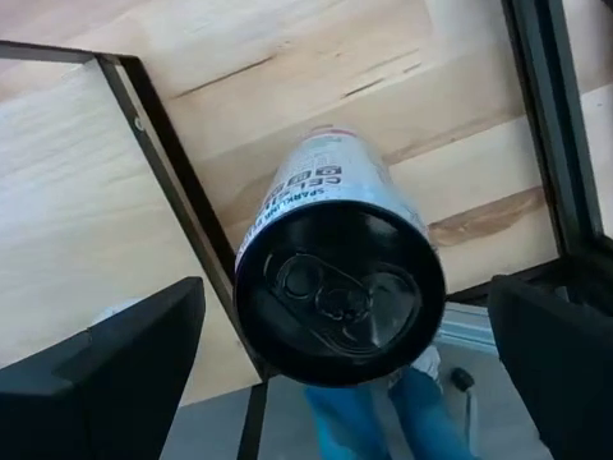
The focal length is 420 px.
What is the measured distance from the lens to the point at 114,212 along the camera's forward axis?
0.724 feet

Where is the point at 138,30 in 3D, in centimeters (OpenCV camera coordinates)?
(-9.4, -11.2, 23.0)

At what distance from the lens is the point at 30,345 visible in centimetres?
25.2

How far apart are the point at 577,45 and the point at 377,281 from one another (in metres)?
0.21

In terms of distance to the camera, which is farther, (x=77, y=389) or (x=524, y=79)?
(x=524, y=79)

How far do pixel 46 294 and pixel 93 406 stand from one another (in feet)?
0.70

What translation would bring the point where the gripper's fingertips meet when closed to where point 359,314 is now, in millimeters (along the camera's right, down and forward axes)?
(3, 6, 9)

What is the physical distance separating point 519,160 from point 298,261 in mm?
201

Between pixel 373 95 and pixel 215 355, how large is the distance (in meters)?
0.18

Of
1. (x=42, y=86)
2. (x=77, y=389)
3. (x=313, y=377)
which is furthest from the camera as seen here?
(x=42, y=86)

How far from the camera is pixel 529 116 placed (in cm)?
24.3

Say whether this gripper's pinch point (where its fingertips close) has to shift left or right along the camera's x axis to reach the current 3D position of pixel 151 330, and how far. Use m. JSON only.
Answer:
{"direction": "left", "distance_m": 0.041}

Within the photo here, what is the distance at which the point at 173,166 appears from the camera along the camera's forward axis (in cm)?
23.0

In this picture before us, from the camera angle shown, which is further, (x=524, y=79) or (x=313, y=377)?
(x=524, y=79)

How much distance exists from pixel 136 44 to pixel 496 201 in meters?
0.24

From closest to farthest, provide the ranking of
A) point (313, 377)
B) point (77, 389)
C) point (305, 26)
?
1. point (77, 389)
2. point (313, 377)
3. point (305, 26)

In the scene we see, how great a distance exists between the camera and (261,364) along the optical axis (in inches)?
10.14

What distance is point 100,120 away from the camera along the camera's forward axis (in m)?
0.20

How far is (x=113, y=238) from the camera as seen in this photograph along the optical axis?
0.23m

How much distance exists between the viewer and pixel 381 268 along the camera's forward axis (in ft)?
0.38

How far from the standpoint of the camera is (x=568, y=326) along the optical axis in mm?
76

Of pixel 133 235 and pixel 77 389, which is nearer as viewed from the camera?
pixel 77 389

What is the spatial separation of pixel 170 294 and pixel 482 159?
0.22 metres

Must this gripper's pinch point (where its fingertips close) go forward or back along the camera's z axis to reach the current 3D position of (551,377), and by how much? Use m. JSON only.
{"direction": "back", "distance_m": 0.028}

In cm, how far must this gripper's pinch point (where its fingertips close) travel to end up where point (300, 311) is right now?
1.8

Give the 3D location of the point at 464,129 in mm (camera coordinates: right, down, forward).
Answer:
(96, -61, 250)

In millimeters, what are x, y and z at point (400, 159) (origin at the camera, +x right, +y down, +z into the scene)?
(58, -44, 256)
